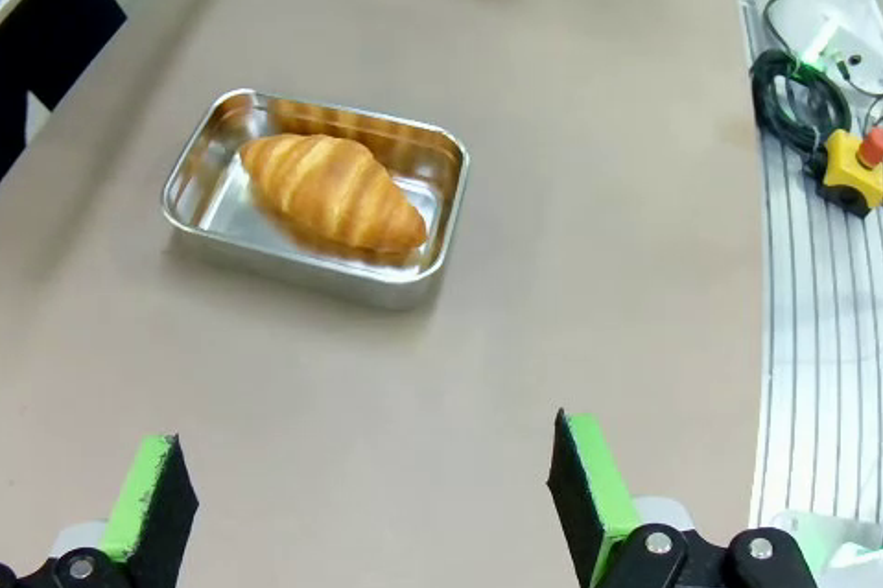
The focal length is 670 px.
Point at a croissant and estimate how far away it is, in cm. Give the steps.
Position in the image: (325, 181)
Opposite edges: (240, 156), (420, 216)
Size in pixels = sqrt((420 - 240)^2 + (216 - 156)^2) = 190 px
Actual size: about 13.6 cm
Depth = focal length * actual size / size in pixels = 670 * 13.6 / 190 = 48.0 cm
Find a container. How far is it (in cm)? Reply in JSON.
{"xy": [426, 153], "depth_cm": 46.8}
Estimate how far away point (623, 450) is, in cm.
38.4
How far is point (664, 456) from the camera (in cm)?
38.2
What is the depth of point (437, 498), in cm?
37.0
